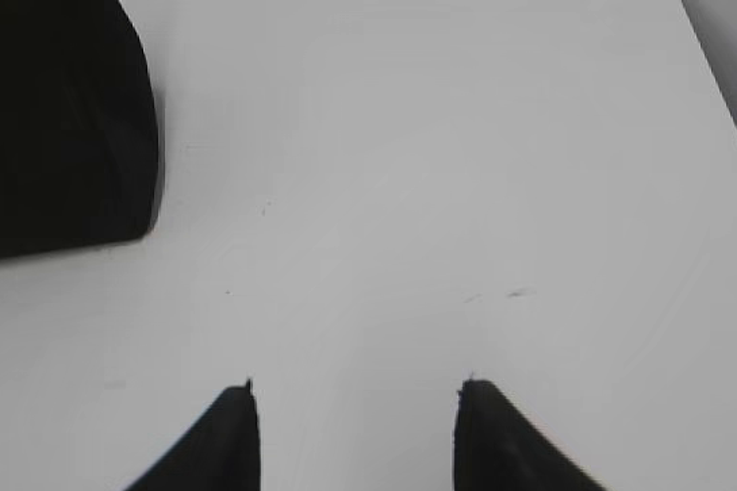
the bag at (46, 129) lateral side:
left
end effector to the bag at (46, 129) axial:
26.4 cm
